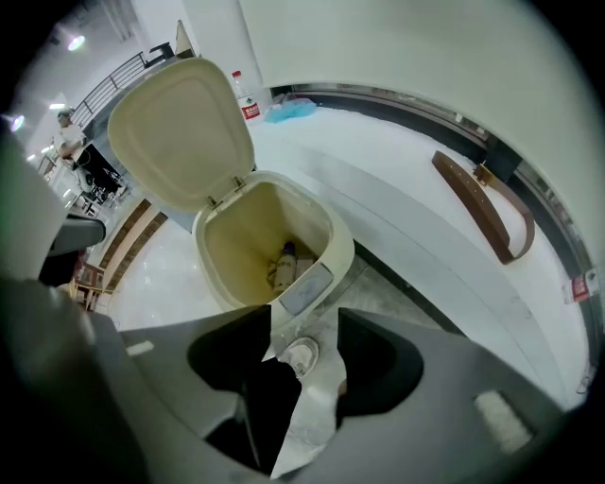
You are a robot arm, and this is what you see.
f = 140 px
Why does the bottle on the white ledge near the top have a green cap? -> It doesn't, the cap is red.
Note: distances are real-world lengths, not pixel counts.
How far is the spot at pixel 382,197 to the spot at pixel 388,319? A rough figure will do. -> 0.26 m
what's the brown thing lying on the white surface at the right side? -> It's a curled brown strap that looks like a belt.
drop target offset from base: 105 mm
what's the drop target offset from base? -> 105 mm
Which sits in front relative to the camera, the spot at pixel 382,197 or the bin at 336,236? -> The bin at 336,236
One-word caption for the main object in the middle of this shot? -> Bin
